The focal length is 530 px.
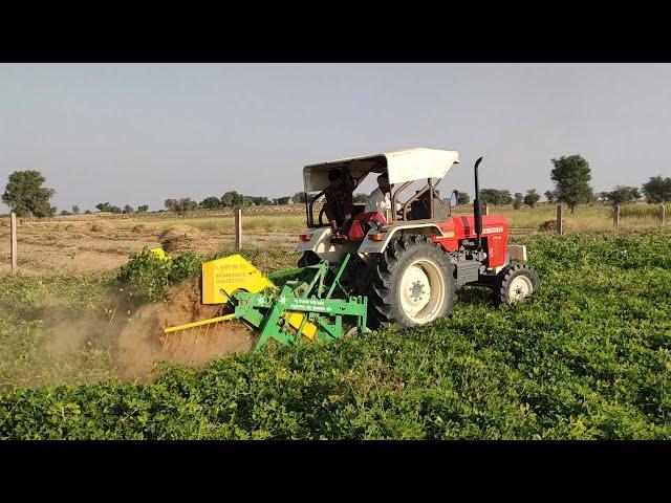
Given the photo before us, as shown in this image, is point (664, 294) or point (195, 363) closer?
point (195, 363)

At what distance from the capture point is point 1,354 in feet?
16.1

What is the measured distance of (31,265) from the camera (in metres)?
14.4

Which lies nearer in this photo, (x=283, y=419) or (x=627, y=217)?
(x=283, y=419)

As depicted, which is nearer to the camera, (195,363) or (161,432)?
(161,432)

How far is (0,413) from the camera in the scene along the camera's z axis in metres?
3.53

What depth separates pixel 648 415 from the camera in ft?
12.4

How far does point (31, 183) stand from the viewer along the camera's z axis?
46562 mm

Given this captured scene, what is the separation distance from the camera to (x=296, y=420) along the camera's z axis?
3.68 m

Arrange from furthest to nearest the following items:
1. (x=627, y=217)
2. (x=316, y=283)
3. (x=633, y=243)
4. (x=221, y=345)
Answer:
(x=627, y=217)
(x=633, y=243)
(x=316, y=283)
(x=221, y=345)

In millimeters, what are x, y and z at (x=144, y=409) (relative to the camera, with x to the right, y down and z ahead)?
(-1299, 1072, 3607)

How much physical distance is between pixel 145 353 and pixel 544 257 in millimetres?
9665

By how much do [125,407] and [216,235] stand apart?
20199 millimetres

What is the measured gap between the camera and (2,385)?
4.48 metres

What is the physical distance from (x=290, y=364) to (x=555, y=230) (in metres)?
22.0

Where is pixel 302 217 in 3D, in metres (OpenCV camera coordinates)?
(-2.63, -2.71, 42.25)

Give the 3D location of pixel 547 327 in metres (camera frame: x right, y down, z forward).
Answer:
(2.41, 0.86, 6.02)

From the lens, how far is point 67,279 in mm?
11164

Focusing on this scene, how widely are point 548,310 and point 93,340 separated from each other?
5558 millimetres

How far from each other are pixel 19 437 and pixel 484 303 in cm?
628

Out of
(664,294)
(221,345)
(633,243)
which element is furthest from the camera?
(633,243)

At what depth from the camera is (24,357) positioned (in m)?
4.87

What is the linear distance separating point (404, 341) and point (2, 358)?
12.6 feet
